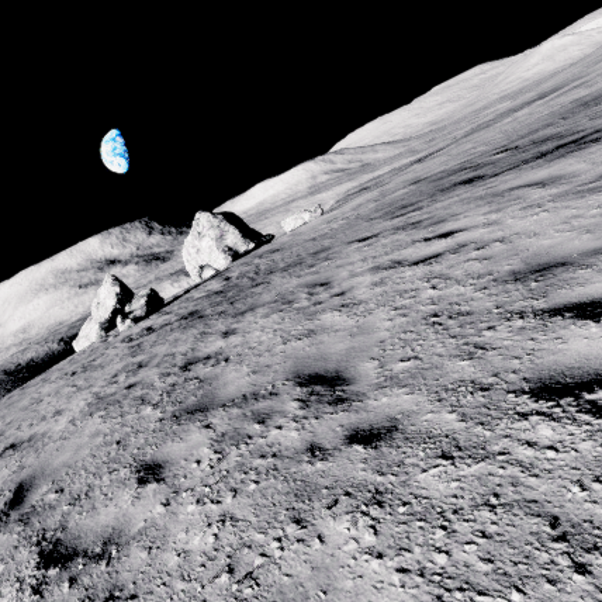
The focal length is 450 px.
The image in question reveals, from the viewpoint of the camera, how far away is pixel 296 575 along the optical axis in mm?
2433

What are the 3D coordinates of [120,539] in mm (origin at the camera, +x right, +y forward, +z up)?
(-1457, 3414, -1917)

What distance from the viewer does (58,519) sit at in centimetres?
417

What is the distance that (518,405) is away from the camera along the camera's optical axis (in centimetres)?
300

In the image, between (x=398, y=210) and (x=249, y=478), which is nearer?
(x=249, y=478)

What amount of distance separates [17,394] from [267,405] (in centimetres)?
1692

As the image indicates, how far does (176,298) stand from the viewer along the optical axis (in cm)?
2329

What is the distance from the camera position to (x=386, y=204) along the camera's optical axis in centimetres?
1551

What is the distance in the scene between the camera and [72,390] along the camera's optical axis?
10725 millimetres

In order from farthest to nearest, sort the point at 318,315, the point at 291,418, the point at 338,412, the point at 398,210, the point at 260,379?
the point at 398,210 > the point at 318,315 > the point at 260,379 > the point at 291,418 > the point at 338,412

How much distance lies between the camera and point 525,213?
681 centimetres

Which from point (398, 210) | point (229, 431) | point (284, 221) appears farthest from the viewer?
point (284, 221)

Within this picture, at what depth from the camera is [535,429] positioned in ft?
9.02

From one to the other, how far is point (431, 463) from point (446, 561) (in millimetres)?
705

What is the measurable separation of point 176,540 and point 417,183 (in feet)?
52.4

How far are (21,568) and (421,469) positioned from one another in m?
3.49

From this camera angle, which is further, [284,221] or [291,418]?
[284,221]

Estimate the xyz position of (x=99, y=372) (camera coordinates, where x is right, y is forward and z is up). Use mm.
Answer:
(-5379, 11418, -1902)

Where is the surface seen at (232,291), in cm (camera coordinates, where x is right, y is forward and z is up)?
(-212, 1349, 24)

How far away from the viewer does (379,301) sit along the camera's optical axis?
6.13 metres

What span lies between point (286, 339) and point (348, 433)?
3.02m

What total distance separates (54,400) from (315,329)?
318 inches

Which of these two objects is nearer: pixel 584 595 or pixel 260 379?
pixel 584 595
